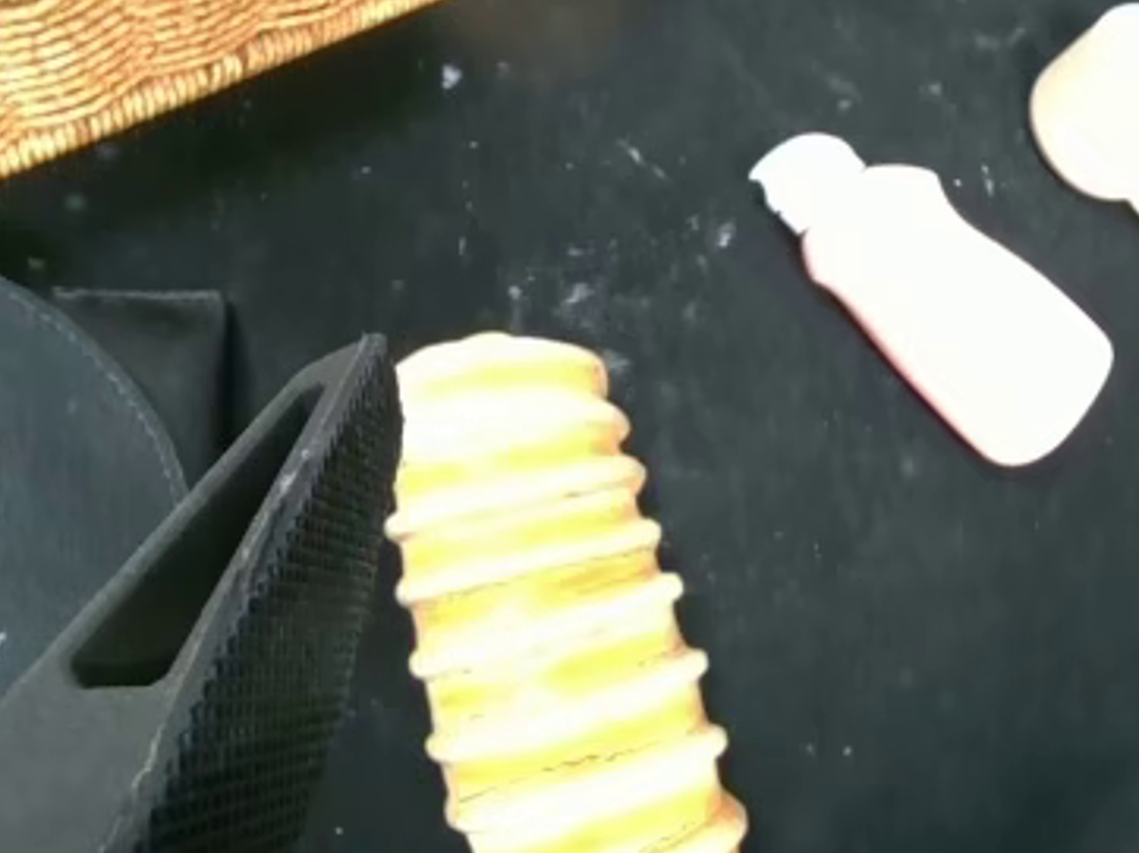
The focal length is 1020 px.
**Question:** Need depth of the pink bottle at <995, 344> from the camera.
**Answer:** Looks like 29.0 cm.

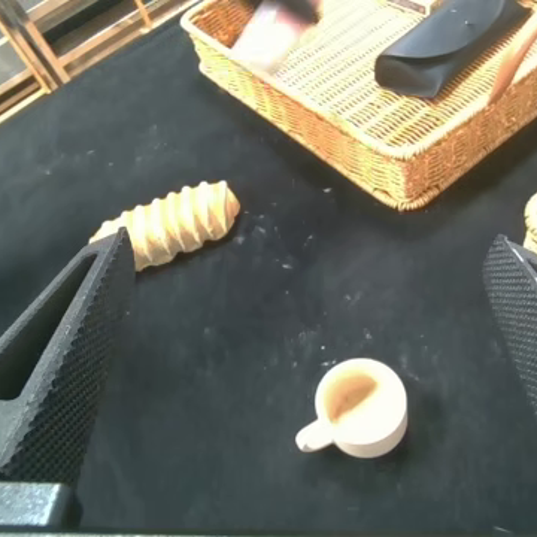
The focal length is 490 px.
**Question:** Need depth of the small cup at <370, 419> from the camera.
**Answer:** Looks like 29.4 cm.

